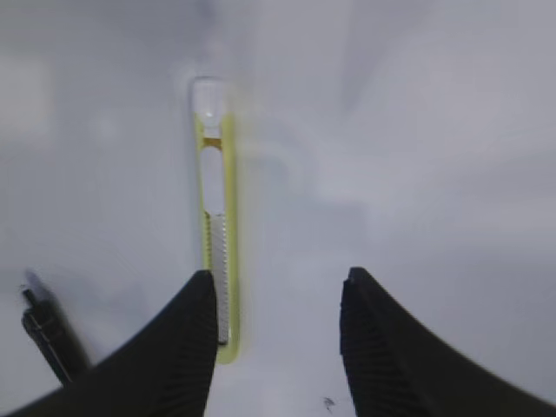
distance from camera to the knife at 217,217 in centimeters? -> 17.6 cm from the camera.
Which is farther away in this picture, the spot at 210,79 or the spot at 33,327? -> The spot at 33,327 is further away.
How far from the knife at 217,217 is the spot at 336,209 in centimeters? -> About 5.0 cm apart.
Distance of the spot at 199,143 from the lens in centimeters? -> About 16.5 cm.
